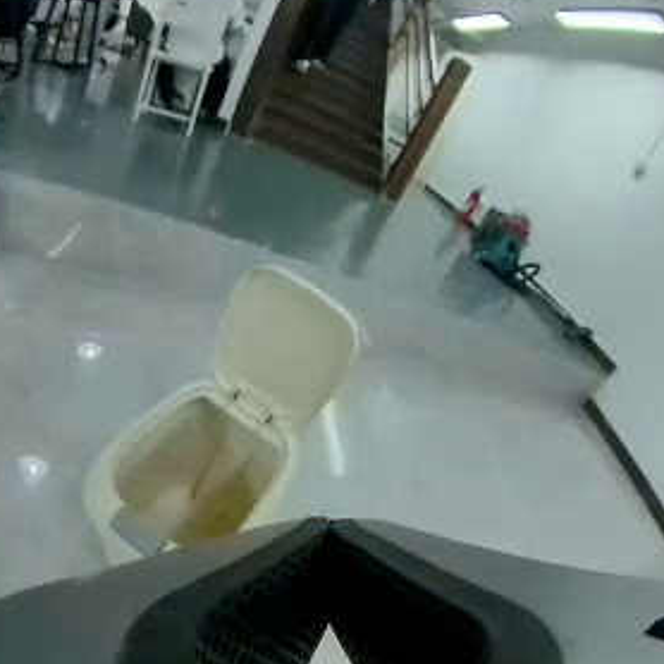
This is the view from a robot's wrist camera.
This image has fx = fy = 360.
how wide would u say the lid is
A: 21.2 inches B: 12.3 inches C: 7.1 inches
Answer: C
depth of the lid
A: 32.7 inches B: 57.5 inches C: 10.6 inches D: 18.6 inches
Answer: D
